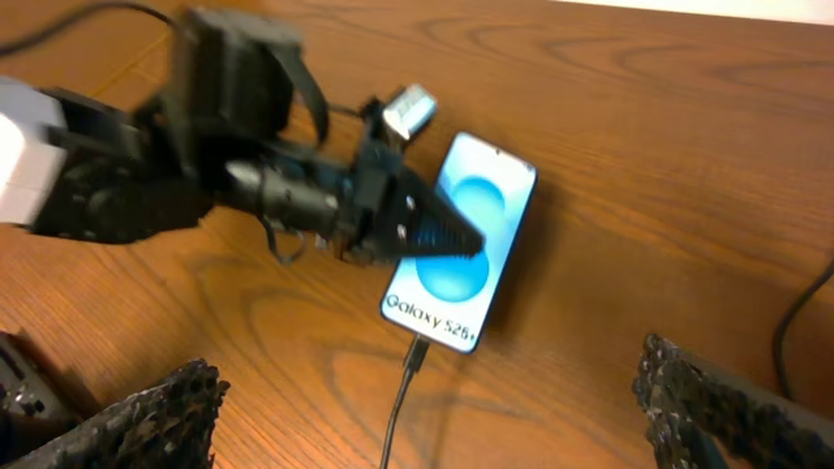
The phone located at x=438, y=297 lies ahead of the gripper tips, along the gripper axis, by 18.1 cm.
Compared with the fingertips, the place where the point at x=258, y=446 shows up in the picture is lower.
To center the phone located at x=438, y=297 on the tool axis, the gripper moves 1.7 cm right and 9.4 cm down.
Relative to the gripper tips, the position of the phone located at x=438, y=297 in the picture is higher.
